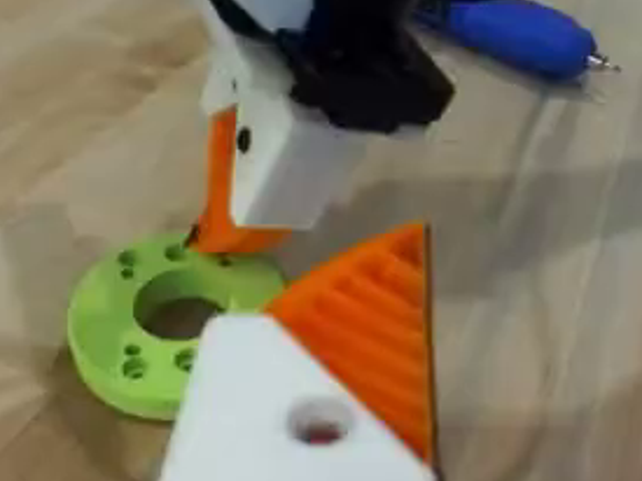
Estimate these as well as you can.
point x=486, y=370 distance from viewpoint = 0.373 m
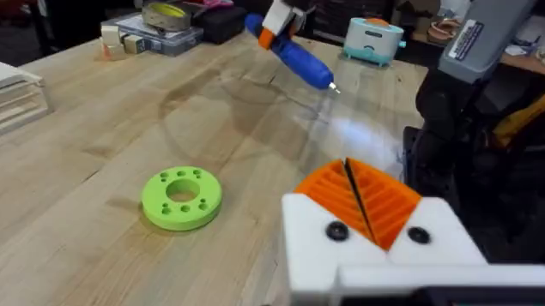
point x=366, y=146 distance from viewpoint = 0.515 m
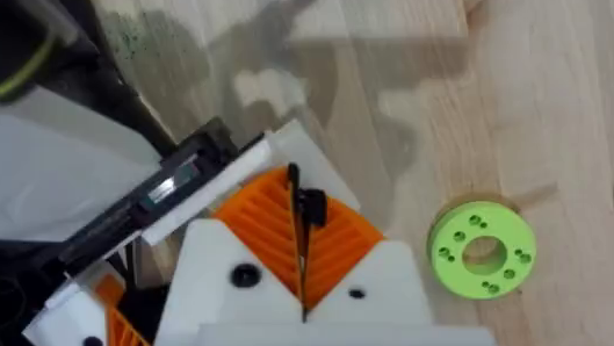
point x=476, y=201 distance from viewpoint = 0.373 m
